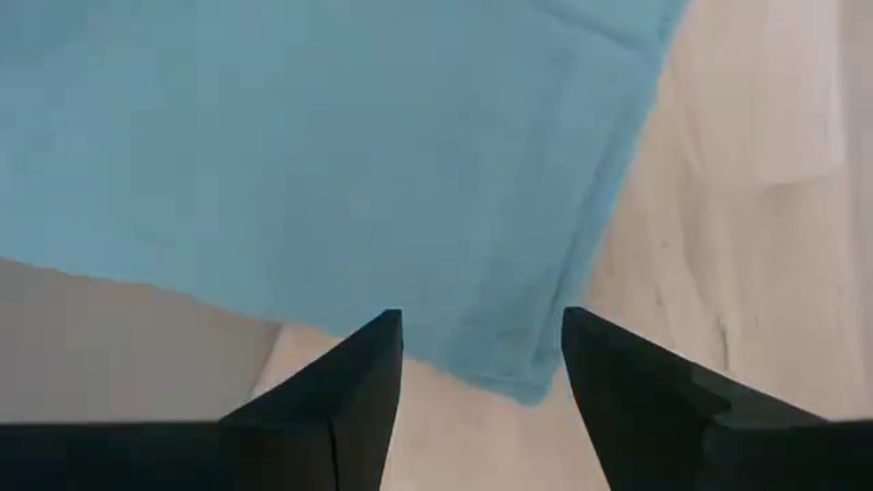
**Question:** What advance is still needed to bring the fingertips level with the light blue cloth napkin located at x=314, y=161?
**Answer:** about 4.2 cm

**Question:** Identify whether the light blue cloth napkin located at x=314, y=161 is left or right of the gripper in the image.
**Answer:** left

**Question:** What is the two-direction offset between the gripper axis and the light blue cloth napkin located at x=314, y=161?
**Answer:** 4.9 cm left and 3.2 cm up

